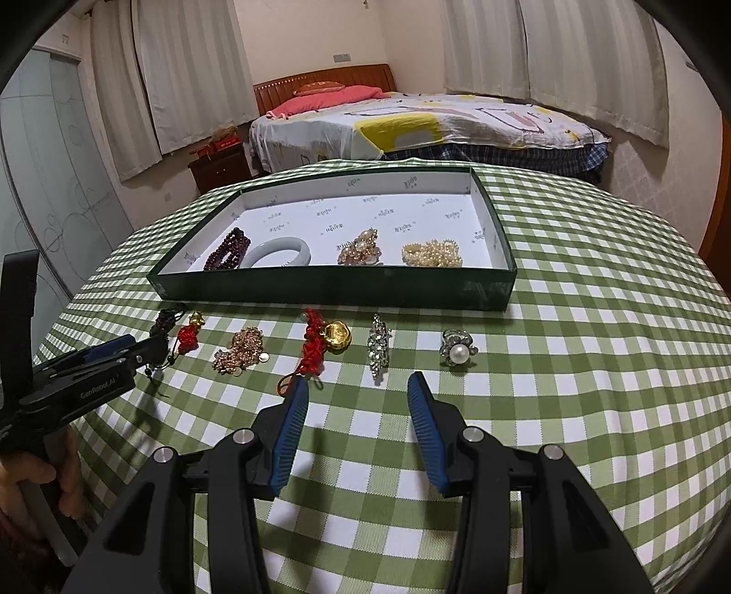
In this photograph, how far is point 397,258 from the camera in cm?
22.9

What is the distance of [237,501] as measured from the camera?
47 millimetres

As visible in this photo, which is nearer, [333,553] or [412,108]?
[333,553]

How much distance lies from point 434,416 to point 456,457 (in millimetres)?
19

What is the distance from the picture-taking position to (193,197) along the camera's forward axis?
211.0 cm

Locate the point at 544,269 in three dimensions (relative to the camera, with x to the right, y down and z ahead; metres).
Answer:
(0.157, -0.037, 0.194)

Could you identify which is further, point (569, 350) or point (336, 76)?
point (336, 76)

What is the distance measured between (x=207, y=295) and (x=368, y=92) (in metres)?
2.310

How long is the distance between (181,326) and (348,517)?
0.686 ft

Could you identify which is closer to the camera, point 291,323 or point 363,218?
point 291,323

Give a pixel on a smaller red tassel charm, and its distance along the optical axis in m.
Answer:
(189,333), 0.197 m

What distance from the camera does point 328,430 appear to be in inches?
5.37

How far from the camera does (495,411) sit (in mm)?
126

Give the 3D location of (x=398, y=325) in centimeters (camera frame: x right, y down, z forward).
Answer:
(2.7, 0.8, 18.0)

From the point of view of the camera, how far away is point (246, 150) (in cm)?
203.9

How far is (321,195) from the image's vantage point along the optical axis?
0.353m

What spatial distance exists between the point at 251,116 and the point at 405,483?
260.5 centimetres

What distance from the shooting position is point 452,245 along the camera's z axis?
20.0 cm

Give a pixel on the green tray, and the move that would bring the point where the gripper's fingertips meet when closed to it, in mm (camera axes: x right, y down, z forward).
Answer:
(329,285), offset (-19, -55, 58)
